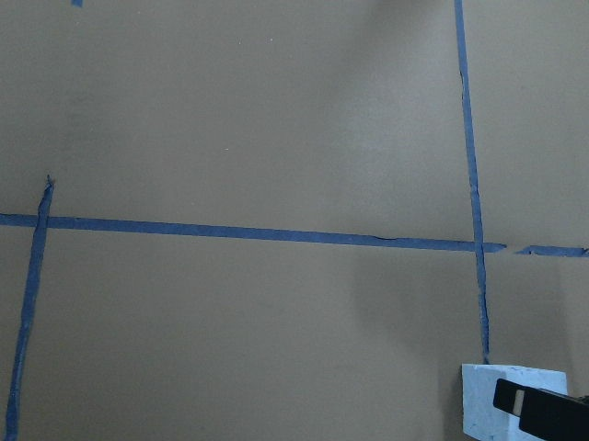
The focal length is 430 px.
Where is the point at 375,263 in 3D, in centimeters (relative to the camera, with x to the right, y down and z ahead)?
(7.6, 3.8, 40.5)

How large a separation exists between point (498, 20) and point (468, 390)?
16.27 inches

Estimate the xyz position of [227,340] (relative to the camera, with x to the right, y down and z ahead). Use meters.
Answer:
(-0.057, 0.100, 0.364)

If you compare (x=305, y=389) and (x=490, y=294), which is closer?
(x=305, y=389)

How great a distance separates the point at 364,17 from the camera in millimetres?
462

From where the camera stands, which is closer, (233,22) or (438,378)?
(438,378)

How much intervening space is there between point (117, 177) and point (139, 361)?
157mm

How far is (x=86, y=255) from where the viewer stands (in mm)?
355

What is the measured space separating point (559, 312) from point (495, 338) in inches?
3.14

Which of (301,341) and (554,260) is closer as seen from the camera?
(301,341)

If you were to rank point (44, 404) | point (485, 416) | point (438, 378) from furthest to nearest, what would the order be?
1. point (438, 378)
2. point (485, 416)
3. point (44, 404)

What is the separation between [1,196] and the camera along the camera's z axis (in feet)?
1.15

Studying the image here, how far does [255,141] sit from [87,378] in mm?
246

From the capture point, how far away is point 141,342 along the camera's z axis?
1.147 feet

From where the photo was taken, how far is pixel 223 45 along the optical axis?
16.58 inches

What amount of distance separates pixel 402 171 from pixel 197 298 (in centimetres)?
23.4

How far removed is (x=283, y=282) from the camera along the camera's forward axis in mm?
384

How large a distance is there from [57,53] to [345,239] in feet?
1.03

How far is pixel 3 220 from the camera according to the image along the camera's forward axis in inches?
13.71

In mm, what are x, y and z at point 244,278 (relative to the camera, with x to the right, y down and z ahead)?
(-45, 49, 378)

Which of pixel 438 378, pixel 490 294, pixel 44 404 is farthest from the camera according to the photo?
pixel 490 294

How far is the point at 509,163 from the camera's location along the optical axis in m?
0.46

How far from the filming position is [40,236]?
13.82 inches
